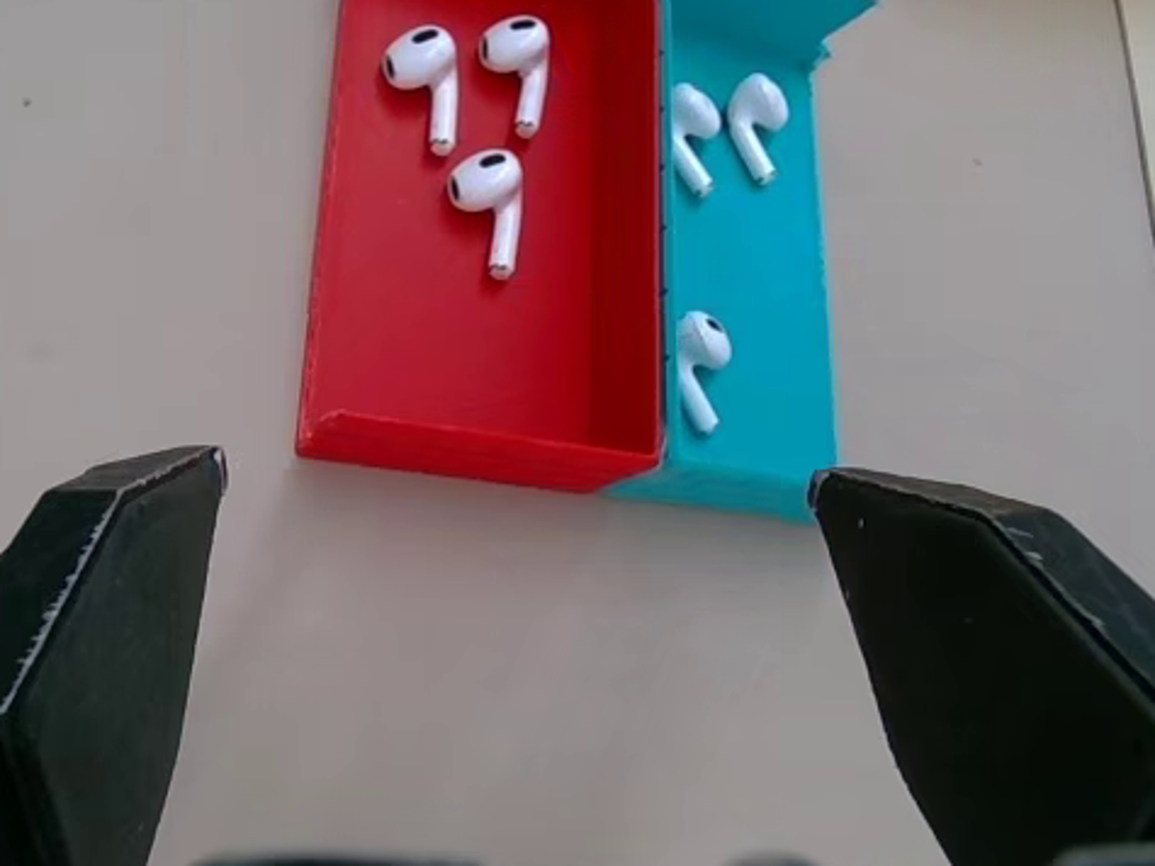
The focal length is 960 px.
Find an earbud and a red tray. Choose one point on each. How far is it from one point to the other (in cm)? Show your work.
Earbud: pixel (424, 59), depth: about 23.5 cm
Red tray: pixel (451, 370), depth: about 22.7 cm
Gap across the image: about 7.7 cm
Depth gap = 23.5 - 22.7 = 0.8 cm
Total distance = sqrt(gap across the image^2 + depth gap^2) = sqrt(7.7^2 + 0.8^2) = 7.7 cm
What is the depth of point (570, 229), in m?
0.250
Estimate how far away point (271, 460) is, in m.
0.208
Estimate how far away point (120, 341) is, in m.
0.204
